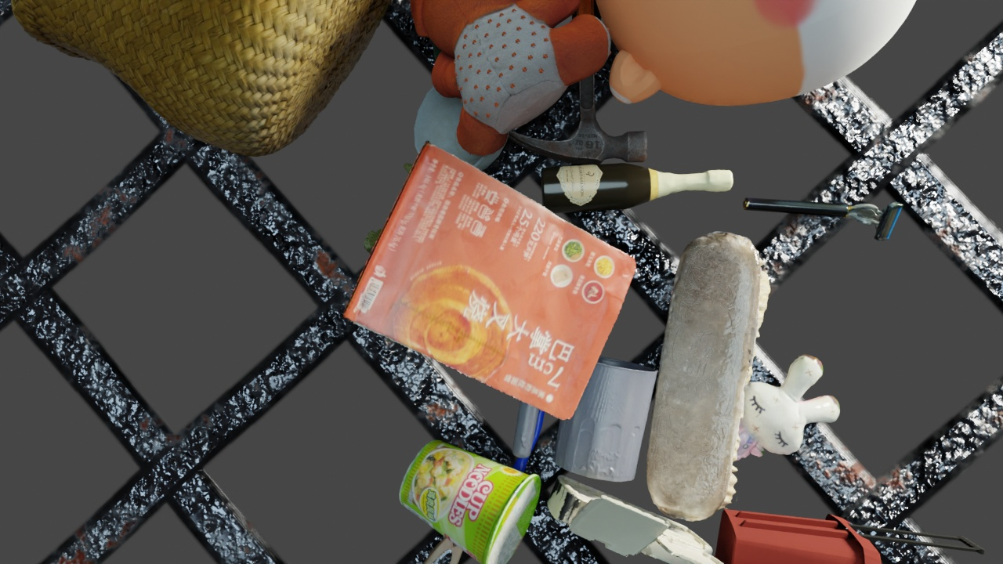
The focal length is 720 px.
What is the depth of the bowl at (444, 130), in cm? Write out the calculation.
Edges: (413, 127), (500, 151)
Real size parallel to the image plane ≈ 8.9 cm
Size in pixels = √((500 - 413)² + (151 - 127)²) = 90 px
Distance = focal length × real size / size in pixels = 720 × 8.9 / 90 = 71.2 cm
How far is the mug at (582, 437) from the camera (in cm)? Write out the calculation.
Edges: (517, 420), (647, 420)
Real size parallel to the image plane ≈ 12.2 cm
Size in pixels = 647 - 517 = 130 px
Distance = focal length × real size / size in pixels = 720 × 12.2 / 130 = 67.6 cm
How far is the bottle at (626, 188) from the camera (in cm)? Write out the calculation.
Edges: (542, 190), (733, 181)
Real size parallel to the image plane ≈ 18.7 cm
Size in pixels = √((733 - 542)² + (190 - 181)²) = 191 px
Distance = focal length × real size / size in pixels = 720 × 18.7 / 191 = 70.5 cm
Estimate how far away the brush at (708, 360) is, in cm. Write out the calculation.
Edges: (732, 232), (681, 518)
Real size parallel to the image plane ≈ 27.5 cm
Size in pixels = √((732 - 681)² + (518 - 232)²) = 291 px
Distance = focal length × real size / size in pixels = 720 × 27.5 / 291 = 68.0 cm
